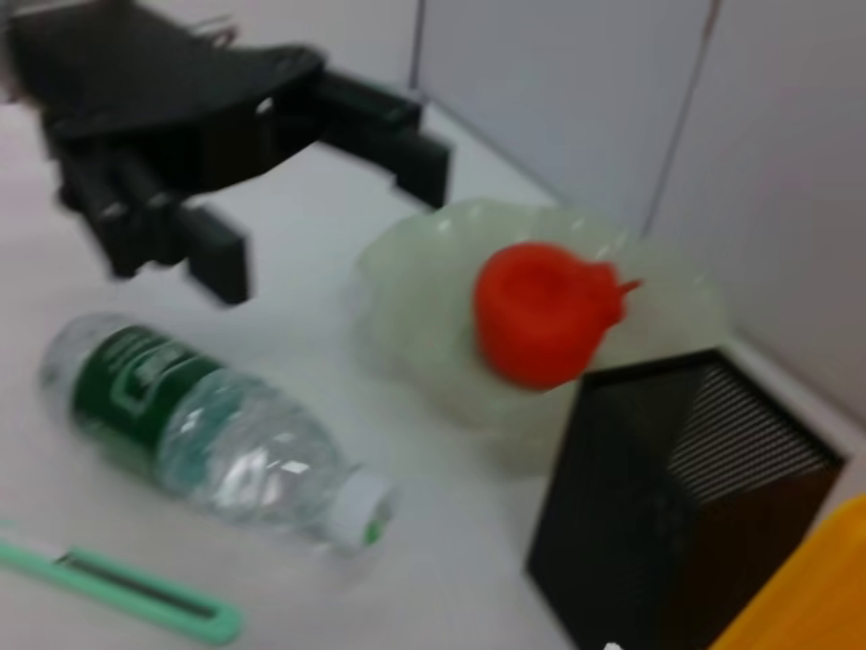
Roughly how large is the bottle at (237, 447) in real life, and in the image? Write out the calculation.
Physical span ≈ 18.1 cm
Opposite edges: (46, 352), (387, 522)
Span in pixels = √((387 - 46)² + (522 - 352)²) = 381 px
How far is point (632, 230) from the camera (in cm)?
64.5
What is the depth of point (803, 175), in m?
0.50
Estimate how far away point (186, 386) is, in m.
0.36
